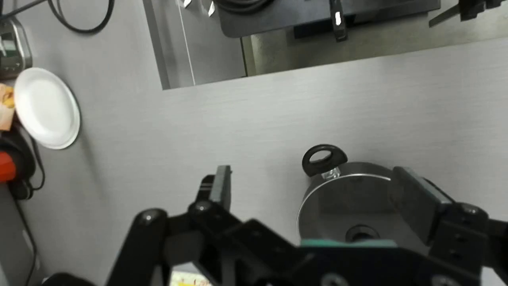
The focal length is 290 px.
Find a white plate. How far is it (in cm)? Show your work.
Position in the image: (45, 101)
Opposite edges: (27, 69), (66, 147)
Span in the image = √((66 - 27)² + (147 - 69)²) = 87 px
True span ≈ 23.5 cm
Distance = focal length × true span / span in the image = 290 × 23.5 / 87 = 78.3 cm
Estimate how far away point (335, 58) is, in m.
1.50
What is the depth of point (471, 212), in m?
0.11
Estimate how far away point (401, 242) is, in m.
0.54
